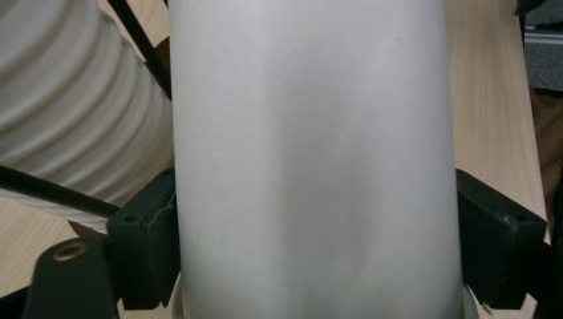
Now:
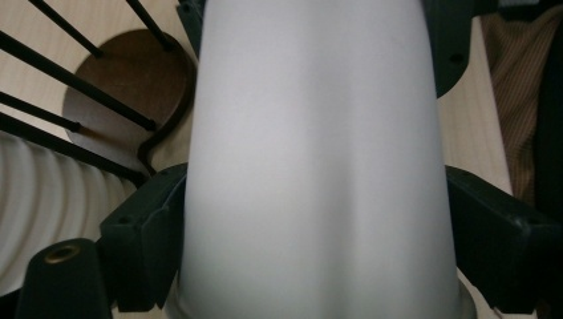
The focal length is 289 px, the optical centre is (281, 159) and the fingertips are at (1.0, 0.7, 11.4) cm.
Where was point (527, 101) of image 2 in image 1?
[557, 158]
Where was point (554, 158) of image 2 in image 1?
out of view
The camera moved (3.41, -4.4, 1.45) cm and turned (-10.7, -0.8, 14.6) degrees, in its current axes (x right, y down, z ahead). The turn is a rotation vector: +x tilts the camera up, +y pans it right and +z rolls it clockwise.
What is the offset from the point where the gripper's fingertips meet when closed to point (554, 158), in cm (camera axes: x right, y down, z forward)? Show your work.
Same point in image 1: out of view, so can't triangulate
Depth ~ 16.7 cm
Right of the camera = (x - centre x) * depth / focal length = (554 - 281) * 16.7 / 289 = 15.8 cm
Down from the camera = (y - centre y) * depth / focal length = (158 - 159) * 16.7 / 289 = -0.1 cm
From the fingertips = (right, down, depth) - fingertips = (15.8, -0.1, 16.7) - (1.0, 0.7, 11.4) = (14.8, -0.8, 5.3) cm
Between the fingers? no
